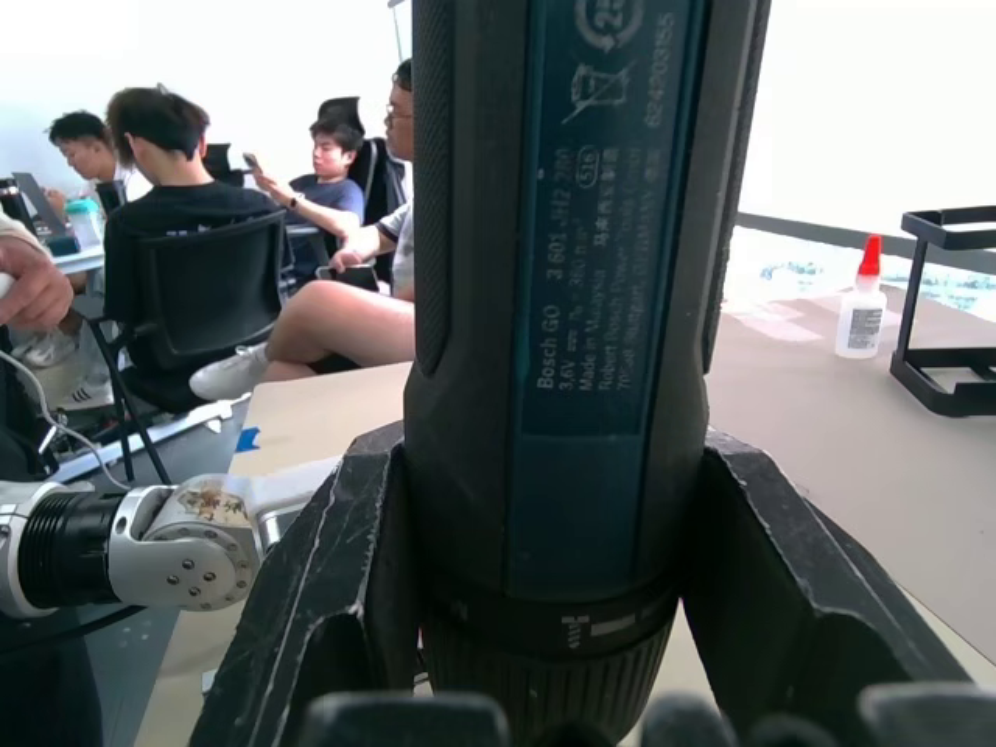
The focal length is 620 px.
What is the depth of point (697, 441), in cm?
7.0
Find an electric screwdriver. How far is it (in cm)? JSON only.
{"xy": [582, 125], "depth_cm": 5.5}
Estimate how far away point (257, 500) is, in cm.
29.0
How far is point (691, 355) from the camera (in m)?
0.06
